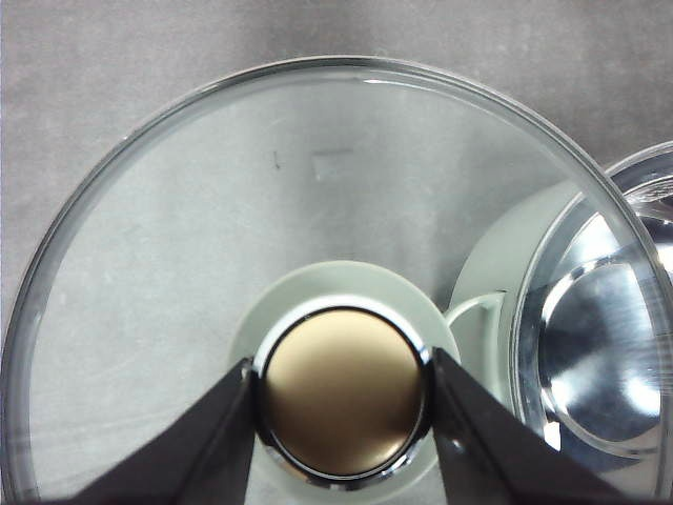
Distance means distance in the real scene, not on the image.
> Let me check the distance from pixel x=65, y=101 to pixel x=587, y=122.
42.3 cm.
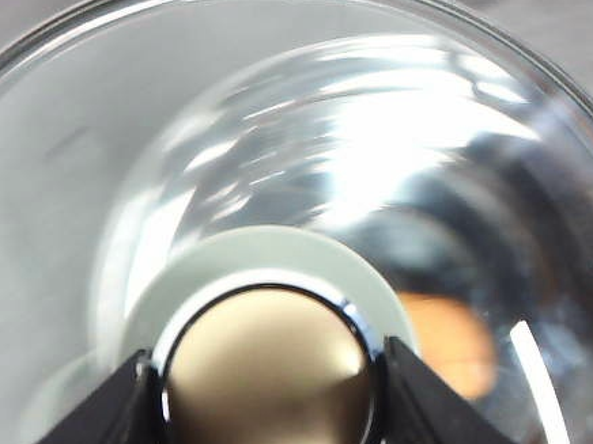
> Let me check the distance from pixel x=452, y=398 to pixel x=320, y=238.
3.8 cm.
